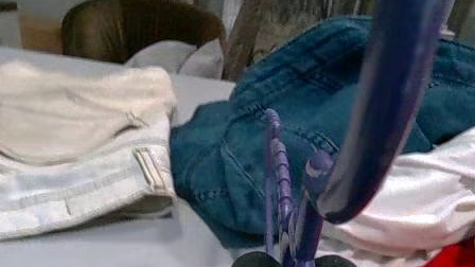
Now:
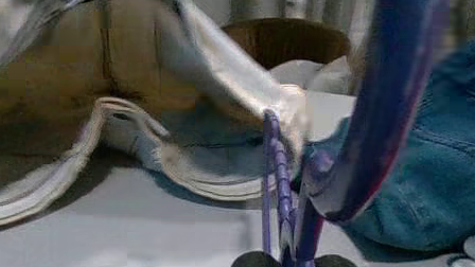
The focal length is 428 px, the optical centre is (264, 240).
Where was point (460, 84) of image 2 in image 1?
[301, 72]
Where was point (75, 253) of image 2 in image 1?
out of view
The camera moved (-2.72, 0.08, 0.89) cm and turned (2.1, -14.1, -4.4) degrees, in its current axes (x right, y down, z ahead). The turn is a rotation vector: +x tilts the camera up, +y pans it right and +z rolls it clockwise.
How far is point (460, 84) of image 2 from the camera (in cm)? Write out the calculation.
Same point in image 1: (301, 72)
Lens distortion: small
With the camera's turn undone = (301, 72) rotated by (-2.1, 14.1, 4.4) degrees = (423, 89)
Disparity in x = 423 - 460 = -37 px
Pixels from centre = 423 - 264 = 159 px
Depth = (focal length × move right - pixels from centre × move ahead) / disparity = (428 × (-2.72) - 159 × 0.89) / (-37) = (-1164.16 - 141.51) / (-37) = -1305.67 / (-37) = 35.3 cm
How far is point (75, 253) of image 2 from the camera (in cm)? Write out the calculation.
Same point in image 1: out of view, so can't triangulate
Depth by eye ≈ 28.5 cm
